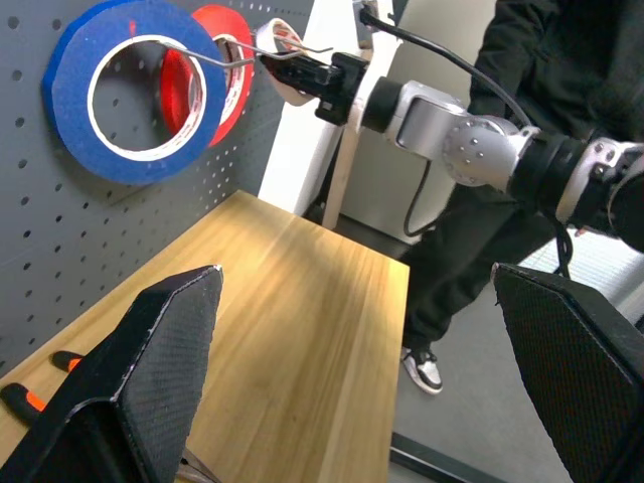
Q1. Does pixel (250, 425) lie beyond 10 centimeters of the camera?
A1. Yes

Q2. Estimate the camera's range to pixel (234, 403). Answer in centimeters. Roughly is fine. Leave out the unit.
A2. 31

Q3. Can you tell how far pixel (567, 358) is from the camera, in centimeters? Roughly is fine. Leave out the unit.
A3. 7

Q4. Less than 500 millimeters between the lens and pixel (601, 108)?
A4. No

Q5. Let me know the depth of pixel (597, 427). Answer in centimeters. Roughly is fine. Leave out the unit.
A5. 6

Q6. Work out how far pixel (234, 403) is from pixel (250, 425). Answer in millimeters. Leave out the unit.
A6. 22

